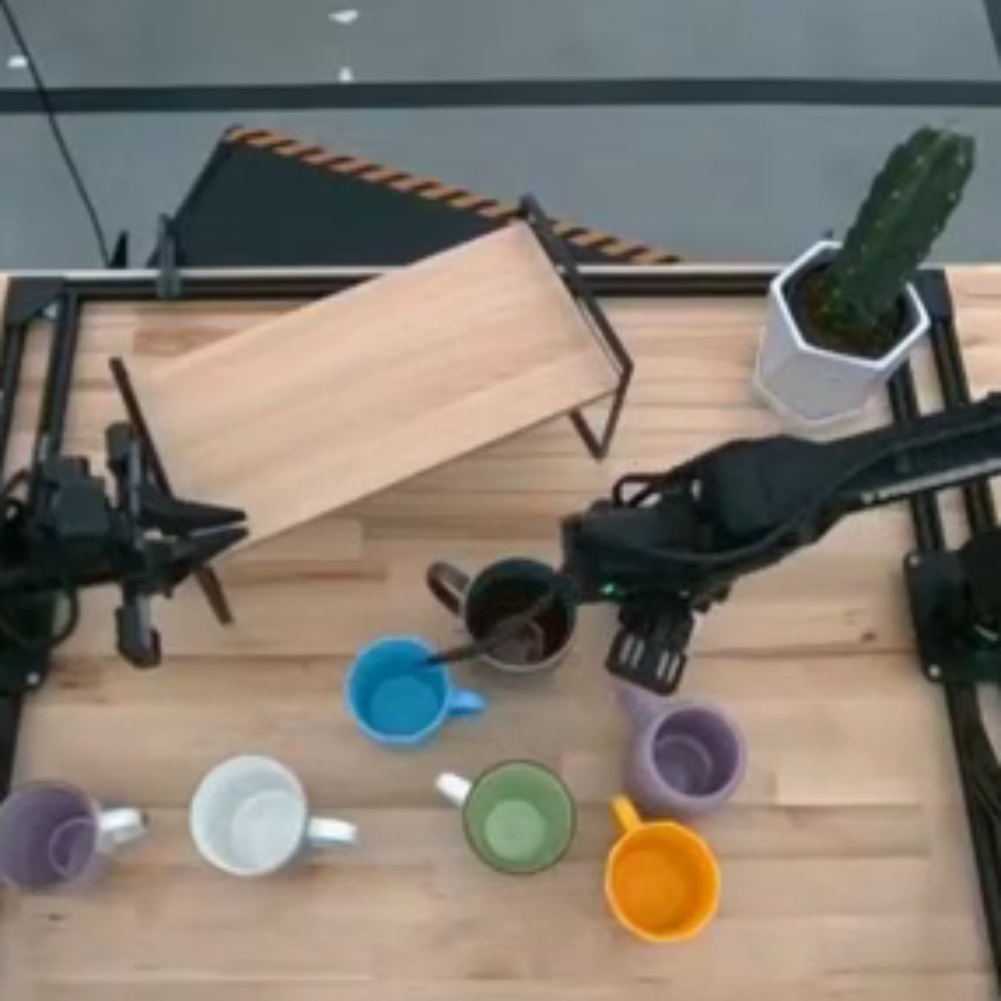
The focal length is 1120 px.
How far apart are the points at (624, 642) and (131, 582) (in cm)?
36.6
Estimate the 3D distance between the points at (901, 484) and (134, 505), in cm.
53.9
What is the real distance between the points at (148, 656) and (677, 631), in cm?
39.4
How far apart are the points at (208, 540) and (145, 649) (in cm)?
9.3
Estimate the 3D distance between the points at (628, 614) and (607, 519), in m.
0.164
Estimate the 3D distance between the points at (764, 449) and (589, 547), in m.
0.129
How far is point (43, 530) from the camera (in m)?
0.810
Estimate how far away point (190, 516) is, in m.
0.837
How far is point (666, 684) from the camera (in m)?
0.833
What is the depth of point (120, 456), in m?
0.833
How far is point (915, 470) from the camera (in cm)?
67.2
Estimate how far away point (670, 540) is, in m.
0.742
